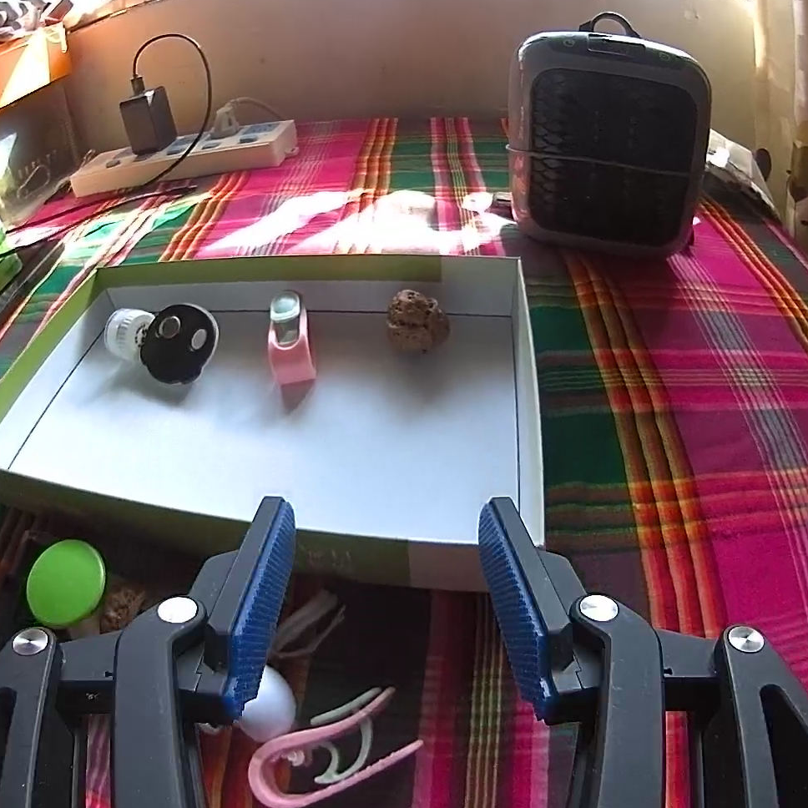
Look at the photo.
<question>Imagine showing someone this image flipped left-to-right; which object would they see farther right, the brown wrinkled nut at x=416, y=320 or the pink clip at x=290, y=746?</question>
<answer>the pink clip</answer>
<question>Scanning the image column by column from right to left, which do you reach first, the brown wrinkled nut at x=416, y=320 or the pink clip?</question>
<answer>the brown wrinkled nut</answer>
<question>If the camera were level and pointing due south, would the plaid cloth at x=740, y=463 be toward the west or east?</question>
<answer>west</answer>
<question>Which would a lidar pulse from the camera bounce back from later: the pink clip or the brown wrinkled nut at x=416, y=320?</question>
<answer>the brown wrinkled nut</answer>
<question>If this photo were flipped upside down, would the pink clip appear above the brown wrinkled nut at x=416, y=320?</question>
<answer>yes</answer>
